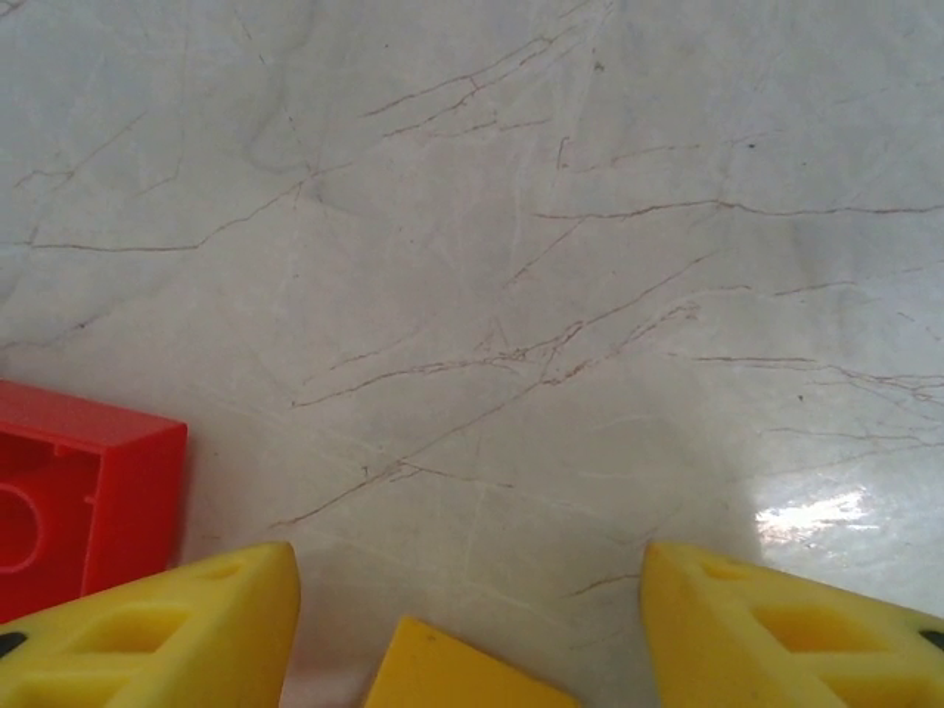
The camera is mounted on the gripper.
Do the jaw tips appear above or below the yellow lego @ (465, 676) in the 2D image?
above
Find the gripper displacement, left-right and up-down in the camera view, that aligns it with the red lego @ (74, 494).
left by 2.3 in / up by 0.6 in
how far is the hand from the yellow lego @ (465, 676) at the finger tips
0.6 in
